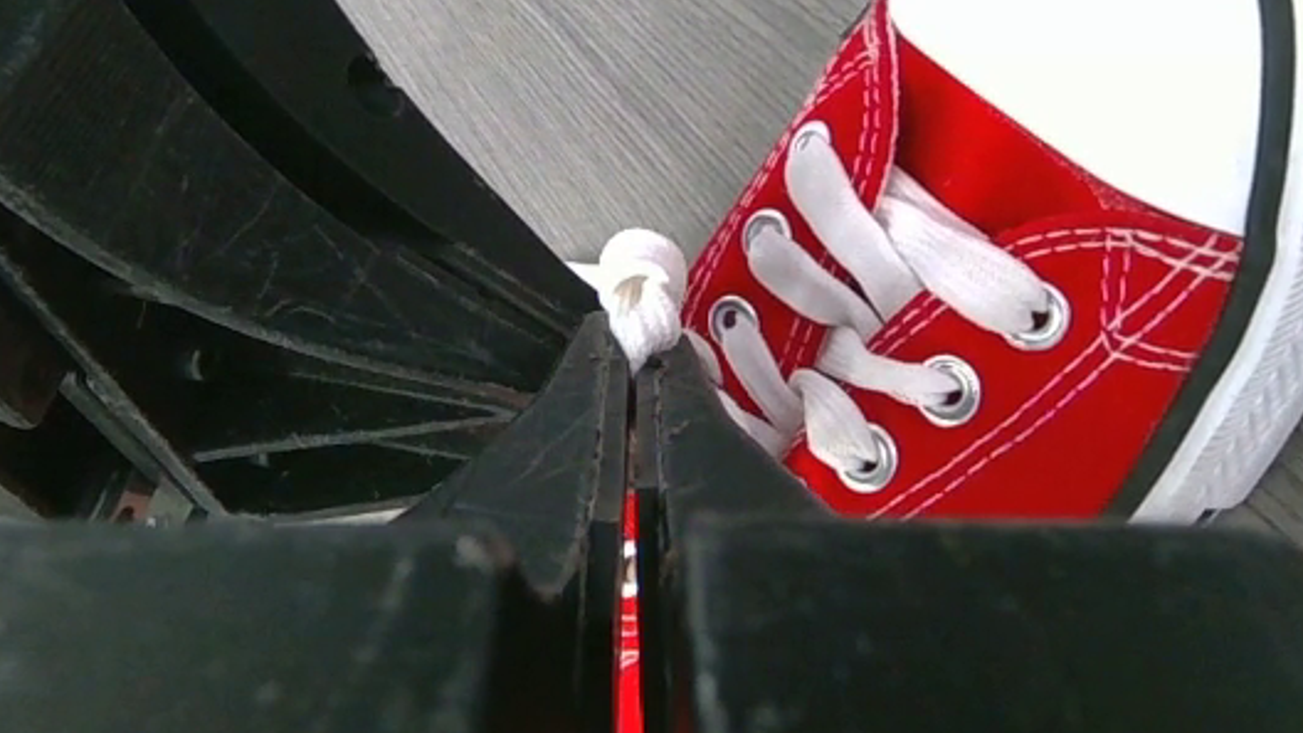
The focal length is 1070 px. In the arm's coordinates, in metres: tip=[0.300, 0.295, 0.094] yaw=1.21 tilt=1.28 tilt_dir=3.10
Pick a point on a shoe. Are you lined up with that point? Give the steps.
Shoe: at (1008, 307)
Where the gripper would land if lowered vertically: (632, 346)
Offset right in the picture: about 0.038 m
Offset up in the picture: about 0.005 m
Picture right, in the arm's axes = (cos(yaw), sin(yaw)) = (cos(1.21), sin(1.21)) = (0.353, 0.936)
Picture up, in the arm's axes = (-sin(yaw), cos(yaw)) = (-0.936, 0.353)
Move = offset right * picture right + offset up * picture up = 0.038 * (0.353, 0.936) + 0.005 * (-0.936, 0.353) = (0.009, 0.037) m
Goal = tip + move = (0.300, 0.295) + (0.009, 0.037) = (0.309, 0.332) m
Length of the move = sqrt(0.009^2 + 0.037^2) = 0.038 m
Lined up (within 0.02 m)? 0.038 >= 0.02, so no
